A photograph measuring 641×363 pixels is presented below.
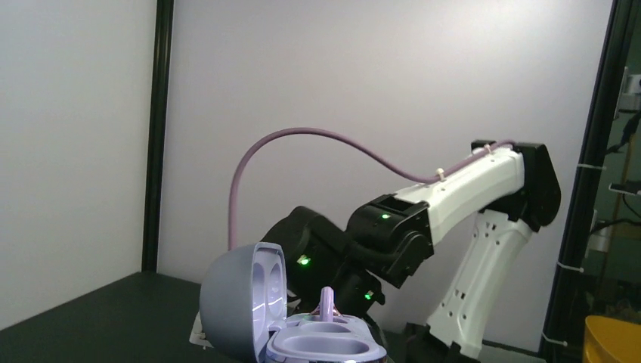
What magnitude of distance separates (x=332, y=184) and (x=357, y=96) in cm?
21.4

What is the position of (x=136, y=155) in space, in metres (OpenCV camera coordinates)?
(-0.489, -0.075, 0.856)

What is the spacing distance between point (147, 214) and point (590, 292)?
106.1 cm

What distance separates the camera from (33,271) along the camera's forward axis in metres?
0.65

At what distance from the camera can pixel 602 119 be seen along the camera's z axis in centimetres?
61.6

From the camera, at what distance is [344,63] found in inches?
30.21

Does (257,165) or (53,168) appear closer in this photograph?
(53,168)

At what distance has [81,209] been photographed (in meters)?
0.73

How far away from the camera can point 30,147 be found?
2.006 ft

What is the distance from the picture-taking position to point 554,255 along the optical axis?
0.68 meters

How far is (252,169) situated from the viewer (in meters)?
0.85

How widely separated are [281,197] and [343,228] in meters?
0.17

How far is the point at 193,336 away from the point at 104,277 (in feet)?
2.27

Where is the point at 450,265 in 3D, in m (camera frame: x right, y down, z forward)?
(0.287, 0.185, 0.742)

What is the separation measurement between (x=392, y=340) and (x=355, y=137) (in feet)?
1.52

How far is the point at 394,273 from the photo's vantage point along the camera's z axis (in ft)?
0.99

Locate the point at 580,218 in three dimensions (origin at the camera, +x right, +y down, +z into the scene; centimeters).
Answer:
(50.6, 6.7, 64.1)

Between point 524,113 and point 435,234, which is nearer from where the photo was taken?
point 435,234

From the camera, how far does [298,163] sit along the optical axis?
81.5 centimetres

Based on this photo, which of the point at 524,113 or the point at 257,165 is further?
the point at 257,165

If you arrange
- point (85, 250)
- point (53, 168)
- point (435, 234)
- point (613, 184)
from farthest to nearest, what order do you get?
point (85, 250), point (53, 168), point (613, 184), point (435, 234)

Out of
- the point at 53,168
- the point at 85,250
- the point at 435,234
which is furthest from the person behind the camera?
the point at 85,250

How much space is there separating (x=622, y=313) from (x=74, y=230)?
3.757 ft
